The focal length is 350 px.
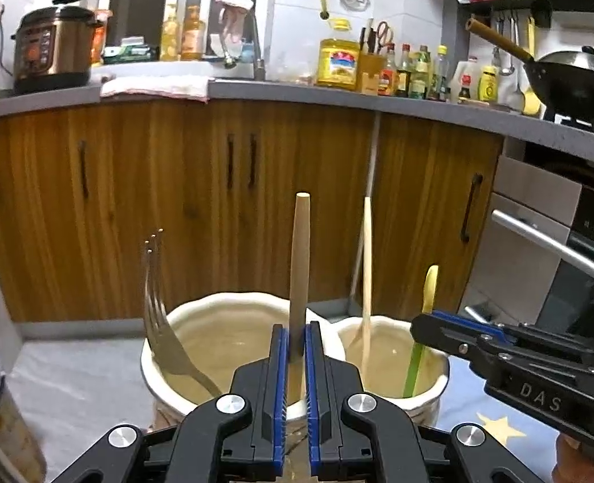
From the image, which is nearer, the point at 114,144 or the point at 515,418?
the point at 515,418

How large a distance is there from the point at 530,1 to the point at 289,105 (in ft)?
3.030

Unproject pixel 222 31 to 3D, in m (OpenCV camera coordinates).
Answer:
(-0.259, -0.728, 1.041)

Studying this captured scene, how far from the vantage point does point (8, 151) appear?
2.234 feet

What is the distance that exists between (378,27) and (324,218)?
86.7cm

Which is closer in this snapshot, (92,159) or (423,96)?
(92,159)

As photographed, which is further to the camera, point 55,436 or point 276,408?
point 55,436

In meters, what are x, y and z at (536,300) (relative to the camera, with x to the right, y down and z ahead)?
(0.431, 0.104, 0.520)

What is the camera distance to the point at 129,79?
72.9cm

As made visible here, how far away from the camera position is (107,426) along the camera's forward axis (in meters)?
0.715

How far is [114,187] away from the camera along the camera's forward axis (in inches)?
32.89

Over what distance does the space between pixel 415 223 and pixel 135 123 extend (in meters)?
0.760

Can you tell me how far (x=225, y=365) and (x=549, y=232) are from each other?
1.898 feet

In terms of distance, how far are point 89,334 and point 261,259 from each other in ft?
2.065

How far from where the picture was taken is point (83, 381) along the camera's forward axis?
83.5cm

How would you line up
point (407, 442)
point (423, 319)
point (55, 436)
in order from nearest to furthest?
point (407, 442) < point (423, 319) < point (55, 436)

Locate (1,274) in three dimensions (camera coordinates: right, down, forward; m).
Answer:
(-0.901, 0.092, 0.790)

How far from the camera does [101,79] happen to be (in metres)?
1.012

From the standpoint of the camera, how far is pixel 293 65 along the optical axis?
1.273 metres

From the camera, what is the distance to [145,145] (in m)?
0.822

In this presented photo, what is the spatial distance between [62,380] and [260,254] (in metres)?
0.737

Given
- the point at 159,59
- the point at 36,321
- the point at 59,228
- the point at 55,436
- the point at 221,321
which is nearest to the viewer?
the point at 221,321

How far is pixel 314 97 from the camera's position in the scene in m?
0.893
